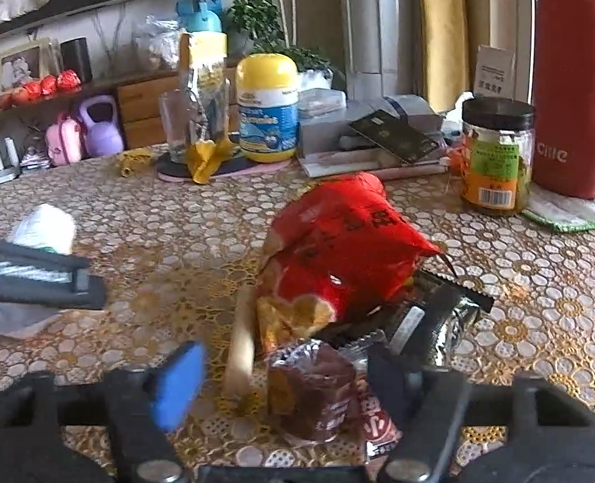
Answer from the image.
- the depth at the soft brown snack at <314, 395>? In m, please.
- Roughly 0.146 m from the viewpoint.
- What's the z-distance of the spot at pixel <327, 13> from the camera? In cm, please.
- Its depth is about 150.4 cm.
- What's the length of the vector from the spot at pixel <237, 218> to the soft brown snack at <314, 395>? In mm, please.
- Close to 205 mm.
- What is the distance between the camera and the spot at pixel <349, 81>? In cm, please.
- The spot at pixel <349, 81> sits about 154.3 cm away.
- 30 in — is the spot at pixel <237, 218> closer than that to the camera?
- yes
